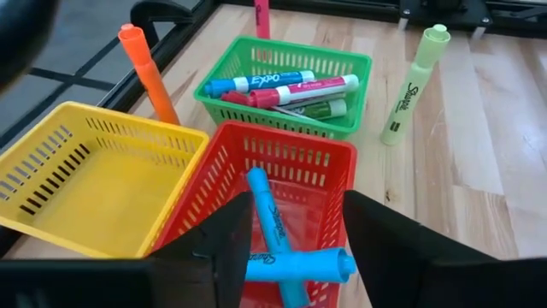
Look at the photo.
tool tip to the red bin at (282, 171) along axis: 13.7 centimetres.
sideways offset of the red bin at (282, 171) from fingertips: 0.4 centimetres to the left.
